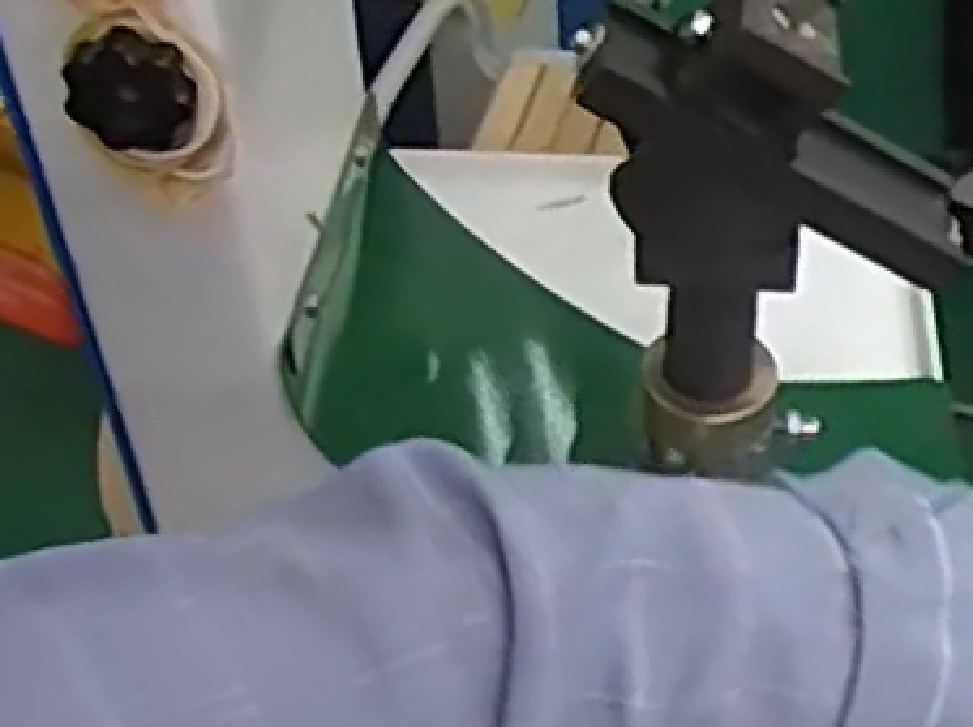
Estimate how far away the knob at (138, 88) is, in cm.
41.5
